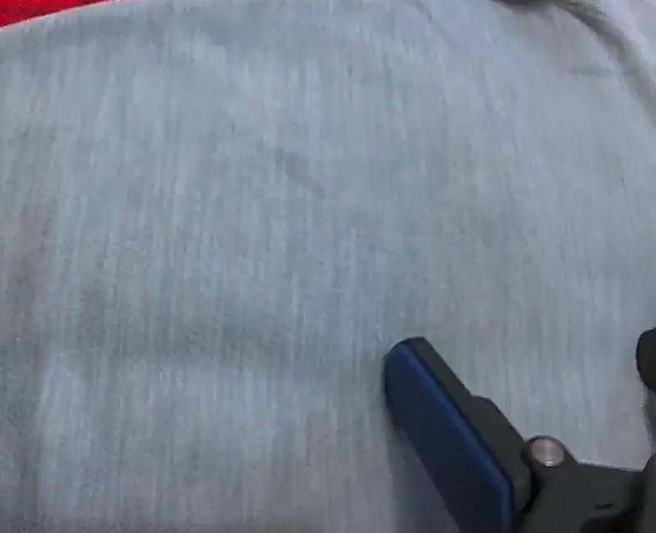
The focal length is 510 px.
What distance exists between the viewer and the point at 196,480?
0.287 ft

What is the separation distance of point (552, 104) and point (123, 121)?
0.434 ft

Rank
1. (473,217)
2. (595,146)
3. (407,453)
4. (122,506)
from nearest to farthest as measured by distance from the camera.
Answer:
1. (122,506)
2. (407,453)
3. (473,217)
4. (595,146)

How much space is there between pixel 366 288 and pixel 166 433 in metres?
0.052

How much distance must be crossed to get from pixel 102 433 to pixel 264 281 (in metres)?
0.045

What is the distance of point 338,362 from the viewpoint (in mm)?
105

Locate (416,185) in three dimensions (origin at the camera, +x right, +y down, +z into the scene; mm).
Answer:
(23, -20, 126)

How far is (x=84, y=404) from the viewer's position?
3.37 inches

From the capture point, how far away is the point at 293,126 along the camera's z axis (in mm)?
121

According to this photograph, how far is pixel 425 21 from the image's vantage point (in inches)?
5.79

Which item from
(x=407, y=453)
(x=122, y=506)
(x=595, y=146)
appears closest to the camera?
(x=122, y=506)

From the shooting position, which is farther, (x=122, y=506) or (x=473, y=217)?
(x=473, y=217)

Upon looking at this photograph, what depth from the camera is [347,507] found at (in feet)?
0.310

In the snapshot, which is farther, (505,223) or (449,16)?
(449,16)

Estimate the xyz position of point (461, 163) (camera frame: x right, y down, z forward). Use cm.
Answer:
(3.7, -2.6, 13.2)

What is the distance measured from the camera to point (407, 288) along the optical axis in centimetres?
11.6

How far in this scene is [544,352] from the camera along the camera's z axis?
119 mm

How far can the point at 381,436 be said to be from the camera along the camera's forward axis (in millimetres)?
103

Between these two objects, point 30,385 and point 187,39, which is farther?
point 187,39

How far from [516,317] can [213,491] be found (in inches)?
3.13

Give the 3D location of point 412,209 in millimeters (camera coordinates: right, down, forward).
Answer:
(21, -13, 123)

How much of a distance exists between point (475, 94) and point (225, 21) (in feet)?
0.250
